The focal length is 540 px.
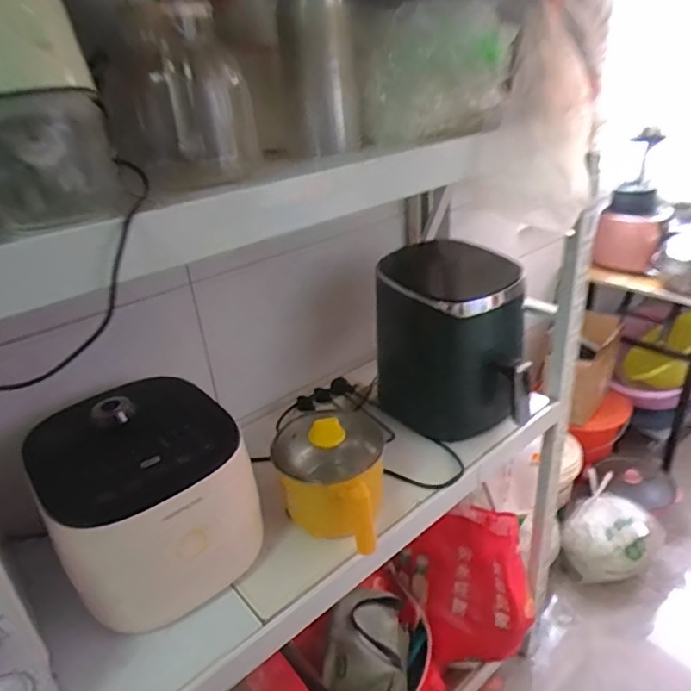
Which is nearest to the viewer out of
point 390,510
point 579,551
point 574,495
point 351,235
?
point 390,510

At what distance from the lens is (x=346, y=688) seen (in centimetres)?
110.4

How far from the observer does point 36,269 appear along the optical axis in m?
0.407

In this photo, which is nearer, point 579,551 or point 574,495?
point 579,551

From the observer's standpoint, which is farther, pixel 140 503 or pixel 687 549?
pixel 687 549

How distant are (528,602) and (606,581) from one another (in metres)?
0.503

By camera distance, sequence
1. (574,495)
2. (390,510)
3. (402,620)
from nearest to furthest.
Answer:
(390,510) < (402,620) < (574,495)

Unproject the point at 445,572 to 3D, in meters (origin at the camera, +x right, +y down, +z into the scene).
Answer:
(0.242, 0.547, 1.305)

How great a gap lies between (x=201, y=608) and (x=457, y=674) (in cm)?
87.2

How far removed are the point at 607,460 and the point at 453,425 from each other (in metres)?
1.122

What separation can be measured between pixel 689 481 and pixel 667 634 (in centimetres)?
67.0

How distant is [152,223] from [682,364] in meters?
1.851

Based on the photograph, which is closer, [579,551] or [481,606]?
[481,606]

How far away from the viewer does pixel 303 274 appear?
1068 millimetres

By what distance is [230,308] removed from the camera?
1.030 m

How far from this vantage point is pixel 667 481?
1880mm

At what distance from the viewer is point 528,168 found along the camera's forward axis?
2.181 feet

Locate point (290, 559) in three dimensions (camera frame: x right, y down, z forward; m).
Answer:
(-0.079, 0.310, 0.784)

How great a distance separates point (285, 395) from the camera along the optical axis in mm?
1133

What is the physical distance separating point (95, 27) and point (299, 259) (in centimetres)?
64.0

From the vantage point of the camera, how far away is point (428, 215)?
45.81 inches

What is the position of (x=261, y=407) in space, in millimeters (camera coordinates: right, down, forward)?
(-171, 127, 1100)

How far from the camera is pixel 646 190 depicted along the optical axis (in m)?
1.761
